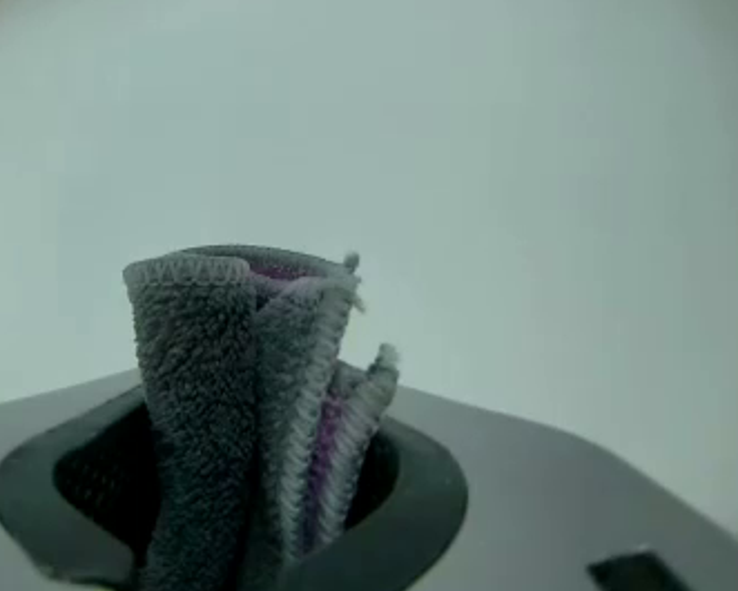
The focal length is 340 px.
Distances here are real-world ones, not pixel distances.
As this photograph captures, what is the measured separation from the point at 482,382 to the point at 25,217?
108.0 centimetres

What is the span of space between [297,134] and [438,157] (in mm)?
272

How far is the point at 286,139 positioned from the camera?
593 mm

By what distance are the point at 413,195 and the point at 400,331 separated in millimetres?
239

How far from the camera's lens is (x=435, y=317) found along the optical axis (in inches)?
24.40

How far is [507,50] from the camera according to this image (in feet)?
2.088

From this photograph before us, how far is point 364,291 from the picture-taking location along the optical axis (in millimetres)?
608

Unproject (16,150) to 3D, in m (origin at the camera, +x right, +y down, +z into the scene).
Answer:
(-0.942, -0.354, 0.518)

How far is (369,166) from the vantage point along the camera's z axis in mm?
608

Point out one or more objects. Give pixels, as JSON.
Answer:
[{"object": "grey-purple terry cloth", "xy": [226, 395]}]

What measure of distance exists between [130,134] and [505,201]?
800 mm

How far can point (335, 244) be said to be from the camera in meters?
0.602

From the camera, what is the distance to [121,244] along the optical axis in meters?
0.562

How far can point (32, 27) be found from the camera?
19.55 inches

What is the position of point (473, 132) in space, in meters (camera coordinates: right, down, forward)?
(0.218, -0.296, 0.627)
